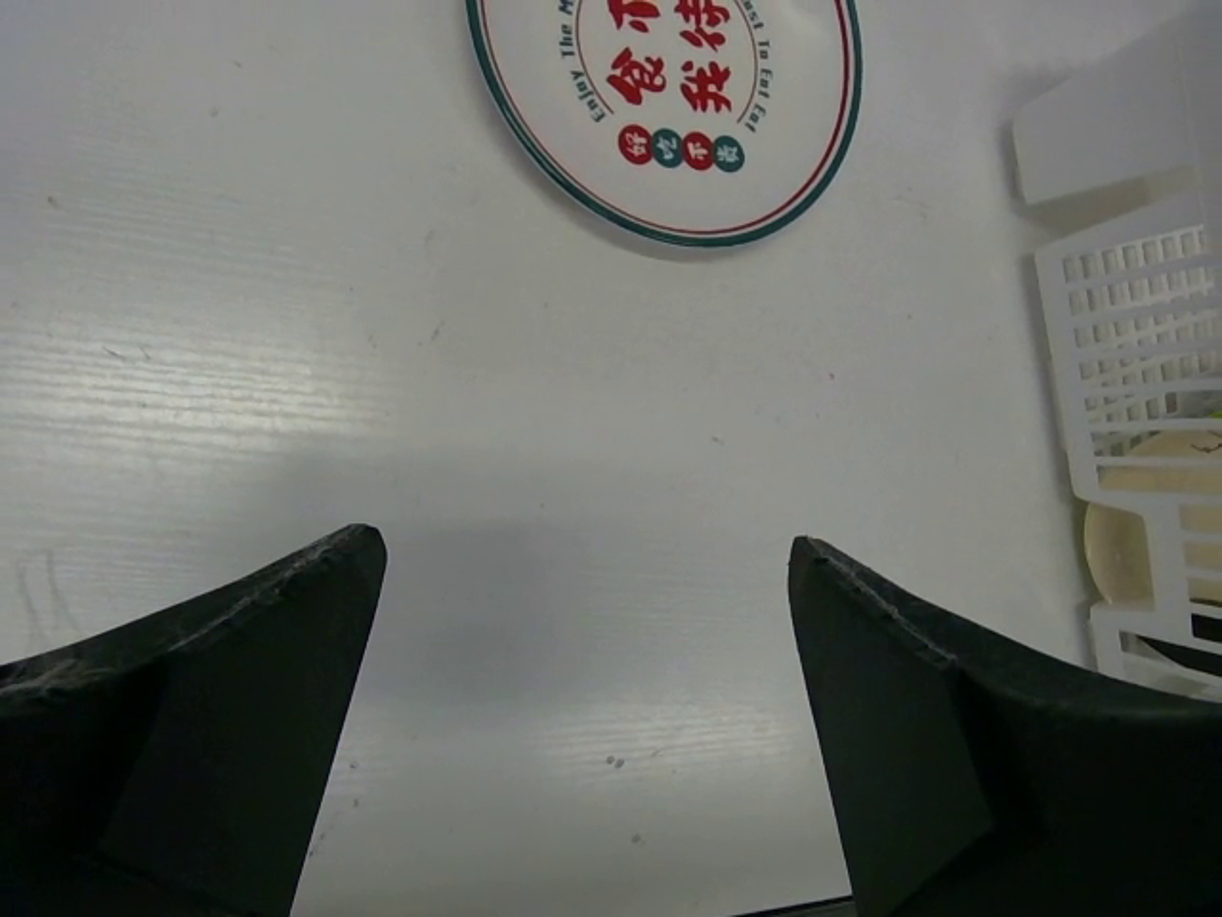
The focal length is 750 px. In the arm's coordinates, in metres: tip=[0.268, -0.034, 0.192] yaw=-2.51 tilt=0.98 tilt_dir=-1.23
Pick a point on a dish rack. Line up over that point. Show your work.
Dish rack: pixel (1131, 291)
Spot straight below the gripper: (429, 518)
Gap right in the image: about 0.378 m
Gap up in the image: about 0.129 m
Image right, in the arm's axes = (cos(yaw), sin(yaw)) = (cos(-2.51), sin(-2.51)) = (-0.807, -0.590)
Image up, in the arm's axes = (-sin(yaw), cos(yaw)) = (0.590, -0.807)
Move = gap right * image right + gap up * image up = 0.378 * (-0.807, -0.590) + 0.129 * (0.590, -0.807) = (-0.229, -0.327) m
Goal = tip + move = (0.268, -0.034) + (-0.229, -0.327) = (0.039, -0.361) m
Distance to move = sqrt((-0.229)^2 + (-0.327)^2) = 0.399 m
Lined up before the move (within 0.02 m)? 0.399 >= 0.02, so no
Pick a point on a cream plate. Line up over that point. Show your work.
Cream plate: pixel (694, 119)
Spot straight below the gripper: (429, 518)
Gap right in the image: about 0.120 m
Gap up in the image: about 0.191 m
Image right, in the arm's axes = (cos(yaw), sin(yaw)) = (cos(-2.51), sin(-2.51)) = (-0.807, -0.590)
Image up, in the arm's axes = (-sin(yaw), cos(yaw)) = (0.590, -0.807)
Move = gap right * image right + gap up * image up = 0.120 * (-0.807, -0.590) + 0.191 * (0.590, -0.807) = (0.016, -0.225) m
Goal = tip + move = (0.268, -0.034) + (0.016, -0.225) = (0.284, -0.259) m
Distance to move = sqrt(0.016^2 + (-0.225)^2) = 0.226 m
Lined up before the move (within 0.02 m)? 0.226 >= 0.02, so no
